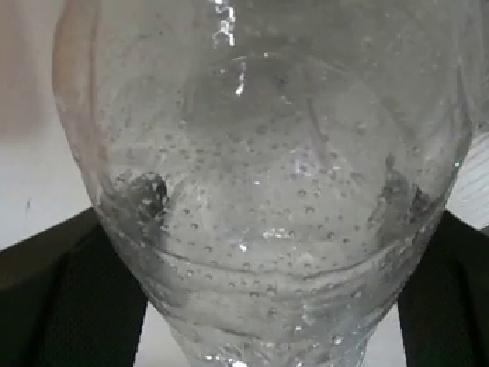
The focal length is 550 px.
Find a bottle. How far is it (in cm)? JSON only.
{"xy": [266, 59], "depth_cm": 10.8}
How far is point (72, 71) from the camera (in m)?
0.129
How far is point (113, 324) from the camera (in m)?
0.106
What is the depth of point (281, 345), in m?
0.113
